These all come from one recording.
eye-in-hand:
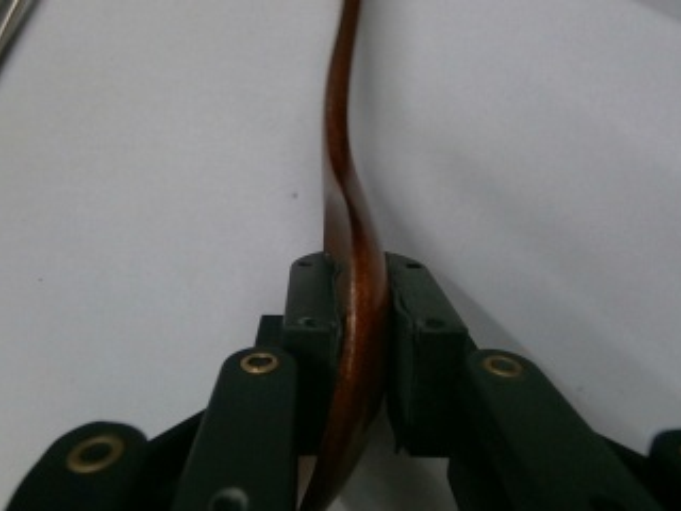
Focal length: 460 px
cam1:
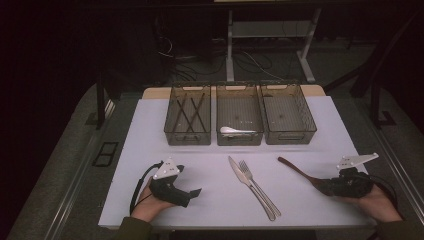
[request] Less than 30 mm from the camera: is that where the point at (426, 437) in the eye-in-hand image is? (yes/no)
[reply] no
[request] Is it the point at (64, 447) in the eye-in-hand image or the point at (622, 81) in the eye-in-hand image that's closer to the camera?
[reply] the point at (64, 447) in the eye-in-hand image
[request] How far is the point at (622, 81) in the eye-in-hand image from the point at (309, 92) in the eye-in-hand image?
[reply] 82 mm
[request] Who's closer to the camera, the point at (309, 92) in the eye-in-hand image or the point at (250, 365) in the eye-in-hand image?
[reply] the point at (250, 365) in the eye-in-hand image
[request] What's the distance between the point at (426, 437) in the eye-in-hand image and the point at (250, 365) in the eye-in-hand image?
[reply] 30 mm
